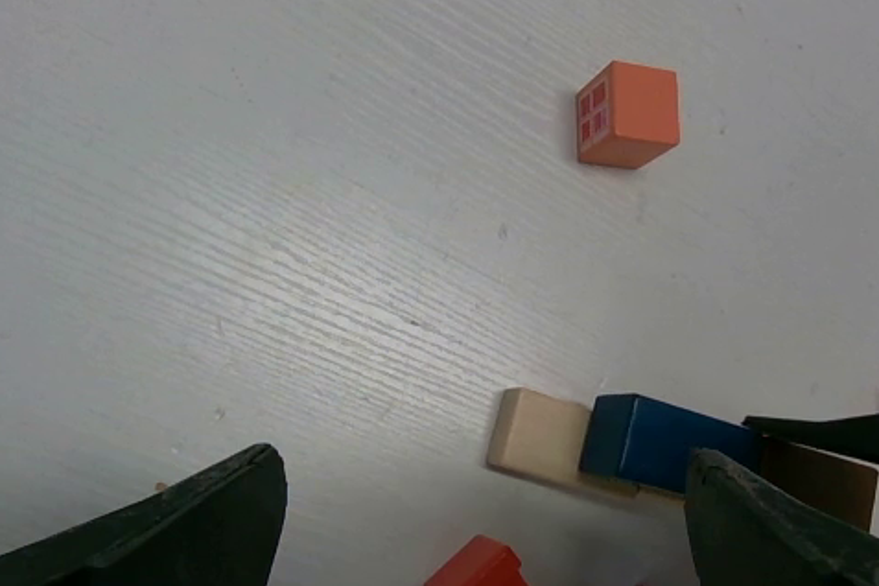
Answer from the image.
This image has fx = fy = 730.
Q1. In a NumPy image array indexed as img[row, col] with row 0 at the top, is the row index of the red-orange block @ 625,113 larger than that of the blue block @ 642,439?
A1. no

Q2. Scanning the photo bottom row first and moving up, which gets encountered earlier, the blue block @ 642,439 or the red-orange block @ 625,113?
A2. the blue block

